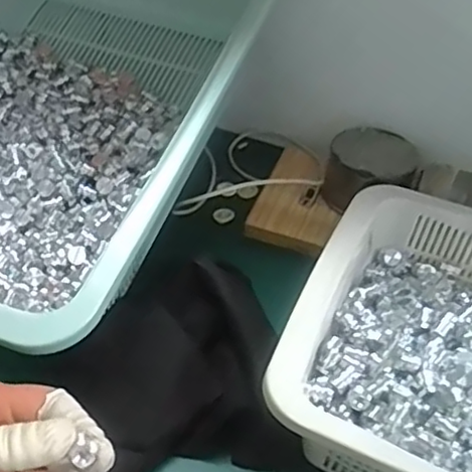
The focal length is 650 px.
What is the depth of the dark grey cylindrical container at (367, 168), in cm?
59.0
